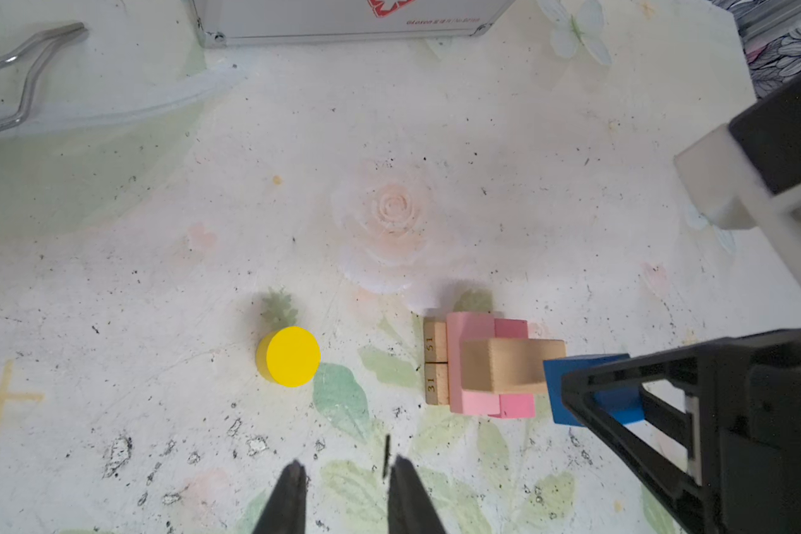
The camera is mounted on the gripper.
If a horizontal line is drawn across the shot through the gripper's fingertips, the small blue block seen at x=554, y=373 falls above it.
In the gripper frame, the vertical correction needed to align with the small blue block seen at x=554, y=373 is 7 centimetres down.
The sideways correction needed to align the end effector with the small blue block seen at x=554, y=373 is 11 centimetres right.
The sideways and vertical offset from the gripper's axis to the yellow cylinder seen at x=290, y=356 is 3 centimetres left and 6 centimetres down.
